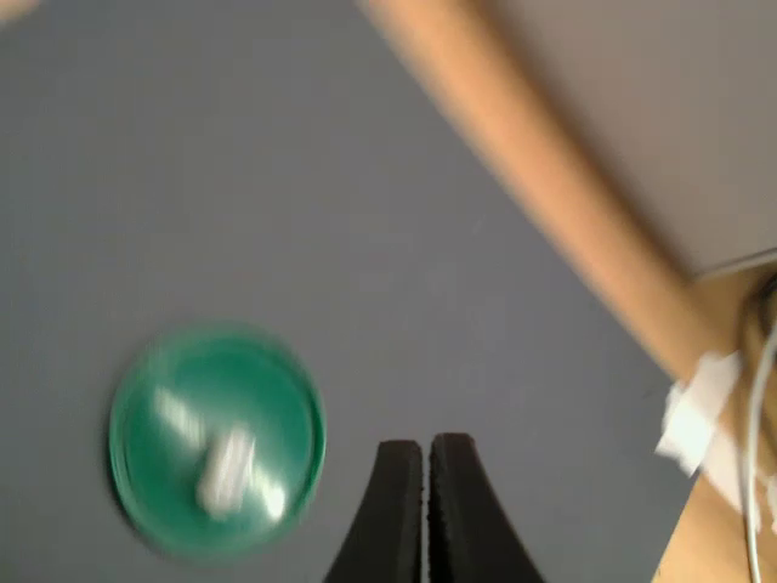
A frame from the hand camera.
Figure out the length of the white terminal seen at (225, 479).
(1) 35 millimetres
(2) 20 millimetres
(1)
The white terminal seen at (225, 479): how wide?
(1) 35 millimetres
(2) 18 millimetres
(2)
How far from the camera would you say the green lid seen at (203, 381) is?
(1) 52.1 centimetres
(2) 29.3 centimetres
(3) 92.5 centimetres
(2)
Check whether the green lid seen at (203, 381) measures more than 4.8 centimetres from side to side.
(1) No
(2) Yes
(2)
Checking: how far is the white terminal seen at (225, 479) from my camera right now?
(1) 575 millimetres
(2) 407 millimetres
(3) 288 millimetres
(3)
